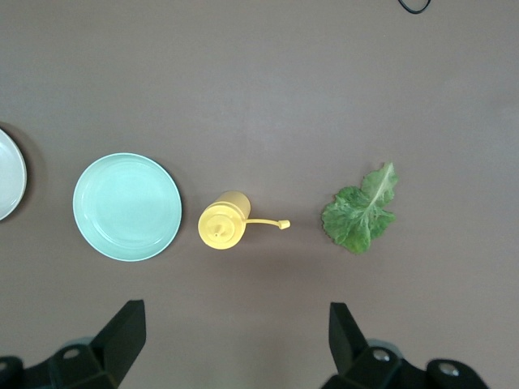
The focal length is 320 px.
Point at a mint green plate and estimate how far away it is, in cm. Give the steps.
Pixel: (126, 204)
Edges: (73, 207), (181, 207)
Size in pixels = 181 − 73 = 108 px
True size ≈ 19.6 cm
Distance = focal length × true size / size in pixels = 320 × 19.6 / 108 = 58.1 cm
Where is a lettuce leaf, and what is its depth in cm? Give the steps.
Pixel: (355, 219)
Edges: (333, 241), (396, 175)
Size in pixels = √((396 − 333)² + (241 − 175)²) = 91 px
True size ≈ 16.4 cm
Distance = focal length × true size / size in pixels = 320 × 16.4 / 91 = 57.7 cm
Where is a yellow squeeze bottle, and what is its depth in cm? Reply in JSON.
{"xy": [222, 222], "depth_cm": 41.0}
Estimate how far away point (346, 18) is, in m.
0.537
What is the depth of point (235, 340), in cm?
61.7
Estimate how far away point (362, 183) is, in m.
0.573
